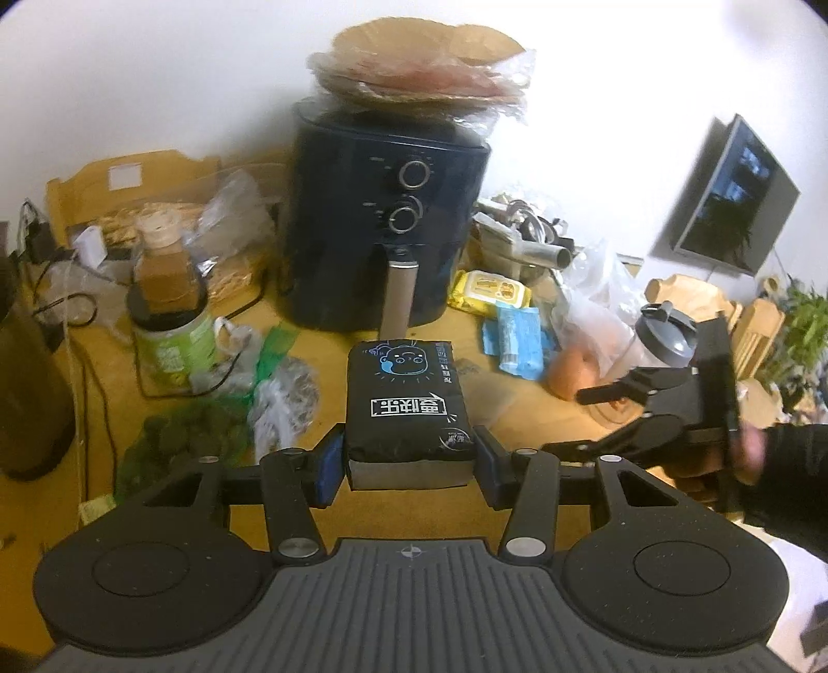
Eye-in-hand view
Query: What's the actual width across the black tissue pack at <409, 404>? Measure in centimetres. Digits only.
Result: 4.1
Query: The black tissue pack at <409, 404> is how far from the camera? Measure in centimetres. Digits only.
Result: 13.1
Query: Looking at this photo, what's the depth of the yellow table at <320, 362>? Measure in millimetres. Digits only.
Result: 465
